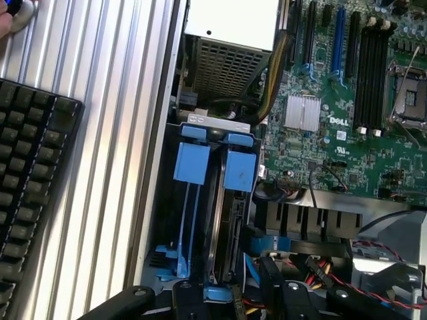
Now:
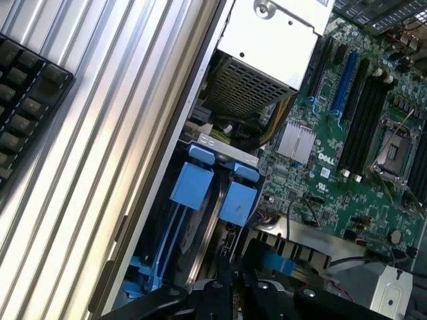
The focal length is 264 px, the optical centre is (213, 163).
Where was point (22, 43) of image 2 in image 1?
[36, 86]
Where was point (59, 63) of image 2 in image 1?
[68, 95]
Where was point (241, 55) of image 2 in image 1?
[208, 32]
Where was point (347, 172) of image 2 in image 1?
[363, 129]
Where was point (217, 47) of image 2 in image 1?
[184, 32]
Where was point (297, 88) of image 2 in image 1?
[271, 49]
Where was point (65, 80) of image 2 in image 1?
[76, 108]
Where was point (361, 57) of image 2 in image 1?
[350, 12]
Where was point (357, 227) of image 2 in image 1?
[391, 184]
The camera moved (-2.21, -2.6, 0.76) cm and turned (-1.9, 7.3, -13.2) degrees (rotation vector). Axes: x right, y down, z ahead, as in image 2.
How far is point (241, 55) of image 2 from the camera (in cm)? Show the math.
Same point in image 1: (208, 32)
Lens distortion: small
Corrected for the turn = (208, 32) rotated by (1.9, -7.3, 13.2) degrees = (206, 19)
Shift in y = 19 - 55 = -36 px
Pixels from centre = 19 - 163 = -144 px
Depth = (focal length × move down - pixels from centre × move ahead) / shift = (264 × (-2.6) - (-144) × 0.76) / (-36) = (-686.4 - (-109.44)) / (-36) = -576.96 / (-36) = 16.0 cm
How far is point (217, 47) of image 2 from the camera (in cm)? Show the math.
Same point in image 1: (184, 32)
Lens distortion: small
Corrected for the turn = (184, 32) rotated by (1.9, -7.3, 13.2) degrees = (182, 12)
Shift in x = 182 - 217 = -35 px
Pixels from centre = 182 - 213 = -31 px
Depth = (focal length × move right - pixels from centre × move ahead) / shift = (264 × (-2.21) - (-31) × 0.76) / (-35) = (-583.44 - (-23.56)) / (-35) = -559.88 / (-35) = 16.0 cm
